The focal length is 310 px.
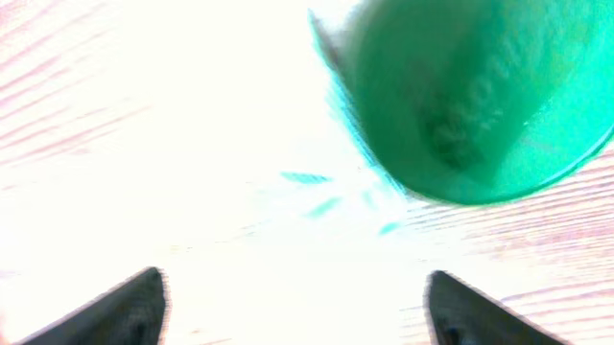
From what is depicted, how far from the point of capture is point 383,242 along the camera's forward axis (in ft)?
0.655

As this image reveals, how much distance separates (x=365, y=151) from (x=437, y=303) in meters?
0.100

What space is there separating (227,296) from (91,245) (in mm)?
107

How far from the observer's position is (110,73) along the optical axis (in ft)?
0.558

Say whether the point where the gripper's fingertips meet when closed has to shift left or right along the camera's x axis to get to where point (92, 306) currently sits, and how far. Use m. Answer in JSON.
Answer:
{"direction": "left", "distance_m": 0.047}

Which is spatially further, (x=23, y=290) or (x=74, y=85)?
(x=23, y=290)

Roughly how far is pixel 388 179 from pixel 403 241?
0.045 metres

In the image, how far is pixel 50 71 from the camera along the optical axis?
173 millimetres

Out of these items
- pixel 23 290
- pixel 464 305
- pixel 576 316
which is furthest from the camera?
pixel 23 290

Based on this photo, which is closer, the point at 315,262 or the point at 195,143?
the point at 195,143

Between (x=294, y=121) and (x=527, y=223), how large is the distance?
151mm

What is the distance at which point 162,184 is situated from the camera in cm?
19.8

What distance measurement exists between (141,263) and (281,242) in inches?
4.32

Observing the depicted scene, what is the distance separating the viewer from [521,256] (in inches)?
7.62

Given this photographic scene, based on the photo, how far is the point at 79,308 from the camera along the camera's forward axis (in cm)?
25.9

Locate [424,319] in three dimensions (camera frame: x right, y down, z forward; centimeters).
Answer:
(8.7, 10.8, 22.5)

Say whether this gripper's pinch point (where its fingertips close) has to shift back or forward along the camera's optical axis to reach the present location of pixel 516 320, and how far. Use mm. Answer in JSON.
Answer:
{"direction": "back", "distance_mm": 31}

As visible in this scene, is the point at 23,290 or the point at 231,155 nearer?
the point at 231,155

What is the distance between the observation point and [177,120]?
0.178m

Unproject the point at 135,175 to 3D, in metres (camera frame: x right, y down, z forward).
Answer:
(-0.107, 0.003, 0.197)

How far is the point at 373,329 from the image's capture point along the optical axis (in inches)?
9.21

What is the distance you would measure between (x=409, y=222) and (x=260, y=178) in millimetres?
95

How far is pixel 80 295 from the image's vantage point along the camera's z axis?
252 mm

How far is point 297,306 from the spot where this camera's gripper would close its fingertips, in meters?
0.152

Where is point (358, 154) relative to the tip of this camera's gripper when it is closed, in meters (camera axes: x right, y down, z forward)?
(0.031, -0.044, 0.081)

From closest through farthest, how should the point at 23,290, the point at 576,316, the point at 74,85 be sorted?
the point at 74,85 → the point at 576,316 → the point at 23,290

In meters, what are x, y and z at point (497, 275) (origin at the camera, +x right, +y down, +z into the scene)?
(0.126, 0.068, 0.201)
